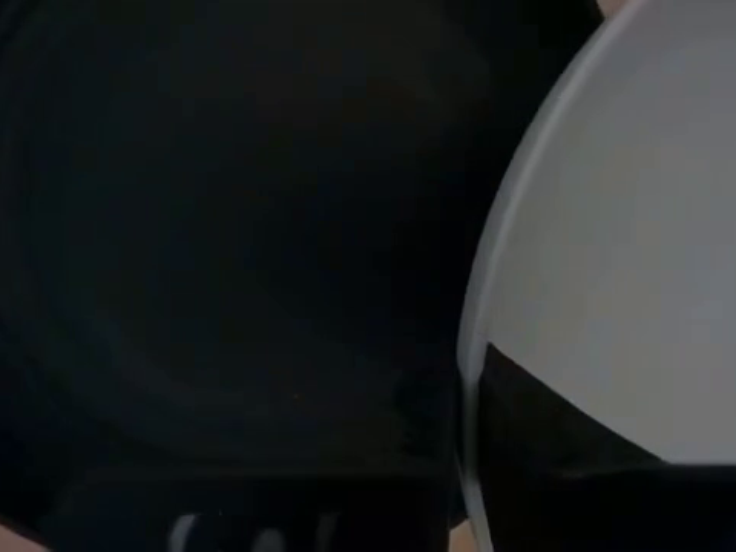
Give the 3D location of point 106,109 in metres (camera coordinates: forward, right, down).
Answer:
(0.134, -0.066, -0.042)

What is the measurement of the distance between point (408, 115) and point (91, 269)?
0.316 ft

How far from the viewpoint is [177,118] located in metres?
0.136

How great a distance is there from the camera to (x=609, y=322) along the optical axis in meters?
0.128

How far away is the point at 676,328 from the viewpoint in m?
0.138

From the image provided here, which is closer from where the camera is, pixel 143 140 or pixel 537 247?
pixel 537 247

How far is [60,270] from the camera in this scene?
0.141m

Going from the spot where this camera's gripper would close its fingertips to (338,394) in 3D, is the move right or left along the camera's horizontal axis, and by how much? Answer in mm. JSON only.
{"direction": "left", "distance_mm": 30}

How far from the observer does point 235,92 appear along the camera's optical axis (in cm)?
13.6

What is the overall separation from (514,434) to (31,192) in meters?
0.135

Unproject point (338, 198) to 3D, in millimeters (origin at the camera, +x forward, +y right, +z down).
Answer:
(143, -8, -22)

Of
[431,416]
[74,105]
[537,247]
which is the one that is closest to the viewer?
[431,416]

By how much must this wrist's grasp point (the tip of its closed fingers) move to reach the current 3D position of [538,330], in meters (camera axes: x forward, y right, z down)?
(0.010, 0.020, -0.007)

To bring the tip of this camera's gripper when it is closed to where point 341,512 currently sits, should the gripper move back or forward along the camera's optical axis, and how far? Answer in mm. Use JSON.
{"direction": "back", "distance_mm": 72}

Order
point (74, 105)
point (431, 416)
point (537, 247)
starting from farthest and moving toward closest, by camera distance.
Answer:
point (74, 105)
point (537, 247)
point (431, 416)

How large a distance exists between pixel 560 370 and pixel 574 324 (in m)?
0.013

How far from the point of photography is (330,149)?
0.141 m

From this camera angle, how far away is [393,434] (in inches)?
2.55

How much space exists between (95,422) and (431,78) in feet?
0.452

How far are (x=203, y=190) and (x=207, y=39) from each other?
0.039 m

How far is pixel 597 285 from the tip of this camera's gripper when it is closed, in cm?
4.5

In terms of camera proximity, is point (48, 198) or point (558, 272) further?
point (48, 198)

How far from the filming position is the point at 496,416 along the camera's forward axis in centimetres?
7.6

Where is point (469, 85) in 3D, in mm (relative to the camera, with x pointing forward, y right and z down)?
(139, 29, -54)

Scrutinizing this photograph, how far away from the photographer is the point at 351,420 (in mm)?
157

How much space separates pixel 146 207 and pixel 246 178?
0.027 m

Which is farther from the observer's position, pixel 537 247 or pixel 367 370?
pixel 367 370
